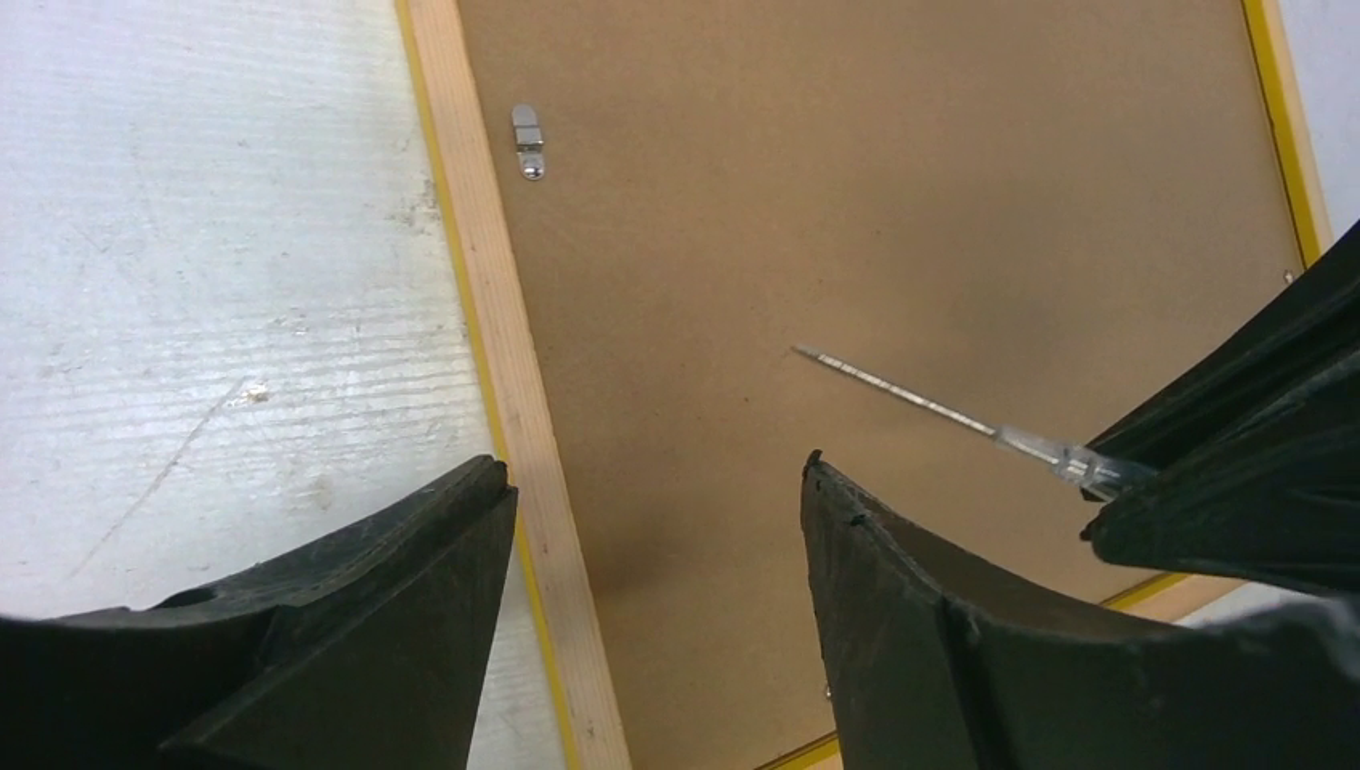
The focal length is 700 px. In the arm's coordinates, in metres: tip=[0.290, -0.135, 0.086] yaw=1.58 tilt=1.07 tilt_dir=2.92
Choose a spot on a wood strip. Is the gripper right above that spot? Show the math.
Wood strip: at (478, 260)
Spot straight below the gripper: (573, 476)
Error right in the image: about -0.031 m
Error up in the image: about 0.061 m
Image right, in the arm's axes = (cos(yaw), sin(yaw)) = (cos(1.58), sin(1.58)) = (-0.009, 1.000)
Image up, in the arm's axes = (-sin(yaw), cos(yaw)) = (-1.000, -0.009)
Move = error right * image right + error up * image up = -0.031 * (-0.009, 1.000) + 0.061 * (-1.000, -0.009) = (-0.061, -0.032) m
New position = tip + move = (0.290, -0.135) + (-0.061, -0.032) = (0.229, -0.167) m
Length of the move = sqrt((-0.061)^2 + (-0.032)^2) = 0.069 m
Lined up (within 0.02 m)? 0.069 >= 0.02, so no
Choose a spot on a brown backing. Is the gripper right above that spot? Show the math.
Brown backing: at (951, 191)
Spot straight below the gripper: (573, 476)
Error right in the image: about 0.153 m
Error up in the image: about 0.117 m
Image right, in the arm's axes = (cos(yaw), sin(yaw)) = (cos(1.58), sin(1.58)) = (-0.009, 1.000)
Image up, in the arm's axes = (-sin(yaw), cos(yaw)) = (-1.000, -0.009)
Move = error right * image right + error up * image up = 0.153 * (-0.009, 1.000) + 0.117 * (-1.000, -0.009) = (-0.118, 0.152) m
New position = tip + move = (0.290, -0.135) + (-0.118, 0.152) = (0.172, 0.017) m
Length of the move = sqrt((-0.118)^2 + 0.152^2) = 0.192 m
Lined up (within 0.02 m)? 0.192 >= 0.02, so no
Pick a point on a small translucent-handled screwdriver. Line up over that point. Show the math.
Small translucent-handled screwdriver: at (1102, 474)
Spot straight below the gripper: (573, 476)
Error right in the image: about 0.102 m
Error up in the image: about 0.000 m
Image right, in the arm's axes = (cos(yaw), sin(yaw)) = (cos(1.58), sin(1.58)) = (-0.009, 1.000)
Image up, in the arm's axes = (-sin(yaw), cos(yaw)) = (-1.000, -0.009)
Move = error right * image right + error up * image up = 0.102 * (-0.009, 1.000) + 0.000 * (-1.000, -0.009) = (-0.001, 0.102) m
New position = tip + move = (0.290, -0.135) + (-0.001, 0.102) = (0.289, -0.033) m
Length of the move = sqrt((-0.001)^2 + 0.102^2) = 0.102 m
Lined up before moving (within 0.02 m)? 0.102 >= 0.02, so no
